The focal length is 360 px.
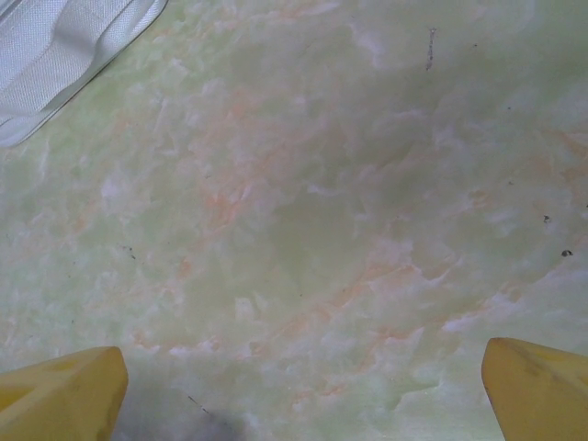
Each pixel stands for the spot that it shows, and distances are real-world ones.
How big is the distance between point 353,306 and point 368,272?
0.021 meters

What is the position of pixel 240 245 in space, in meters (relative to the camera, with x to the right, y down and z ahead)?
(-0.037, 0.016, 0.238)

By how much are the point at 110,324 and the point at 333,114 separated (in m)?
0.226

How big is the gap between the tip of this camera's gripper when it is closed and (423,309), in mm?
116

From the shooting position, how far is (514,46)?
0.193 meters

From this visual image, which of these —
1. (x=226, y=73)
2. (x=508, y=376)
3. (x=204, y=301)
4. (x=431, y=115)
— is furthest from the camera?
(x=226, y=73)

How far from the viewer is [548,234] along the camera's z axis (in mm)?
172

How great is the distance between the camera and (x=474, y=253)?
0.601 ft

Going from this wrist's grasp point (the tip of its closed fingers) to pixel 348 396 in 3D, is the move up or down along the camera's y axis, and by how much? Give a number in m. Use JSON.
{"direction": "down", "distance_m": 0.060}

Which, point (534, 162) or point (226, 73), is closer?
point (534, 162)

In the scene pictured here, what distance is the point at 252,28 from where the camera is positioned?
0.267m

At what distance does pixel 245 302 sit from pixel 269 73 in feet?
0.525

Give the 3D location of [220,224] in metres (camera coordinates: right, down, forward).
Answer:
(-0.052, 0.002, 0.247)

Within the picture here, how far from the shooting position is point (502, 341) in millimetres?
85

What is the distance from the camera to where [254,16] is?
10.56 inches

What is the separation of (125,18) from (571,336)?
1.217 feet

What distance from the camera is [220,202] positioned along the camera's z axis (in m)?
0.250

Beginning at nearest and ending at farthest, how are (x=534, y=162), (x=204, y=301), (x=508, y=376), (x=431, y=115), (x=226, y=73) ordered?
(x=508, y=376) → (x=534, y=162) → (x=431, y=115) → (x=204, y=301) → (x=226, y=73)

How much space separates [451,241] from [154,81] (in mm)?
262

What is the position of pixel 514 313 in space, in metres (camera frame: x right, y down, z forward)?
(0.105, 0.045, 0.172)

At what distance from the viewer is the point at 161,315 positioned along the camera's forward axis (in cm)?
25.4

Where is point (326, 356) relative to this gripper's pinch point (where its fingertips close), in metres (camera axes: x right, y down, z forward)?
(0.015, 0.040, 0.110)

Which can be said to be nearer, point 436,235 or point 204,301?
point 436,235

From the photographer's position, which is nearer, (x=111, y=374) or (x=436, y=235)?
(x=111, y=374)

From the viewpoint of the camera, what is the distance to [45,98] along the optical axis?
301 millimetres

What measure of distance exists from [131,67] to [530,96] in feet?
0.999

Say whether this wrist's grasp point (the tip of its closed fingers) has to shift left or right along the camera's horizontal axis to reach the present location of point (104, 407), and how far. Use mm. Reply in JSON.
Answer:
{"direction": "left", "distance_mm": 48}
